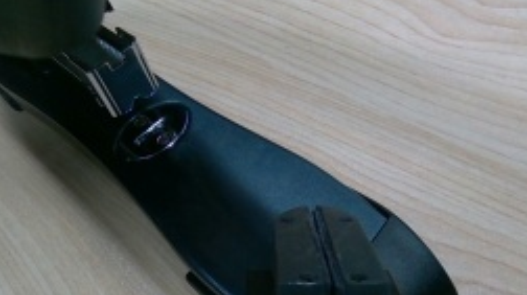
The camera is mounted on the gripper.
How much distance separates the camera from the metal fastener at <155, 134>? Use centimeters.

Approximately 15.2 cm

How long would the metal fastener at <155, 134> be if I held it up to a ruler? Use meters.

Approximately 0.027 m

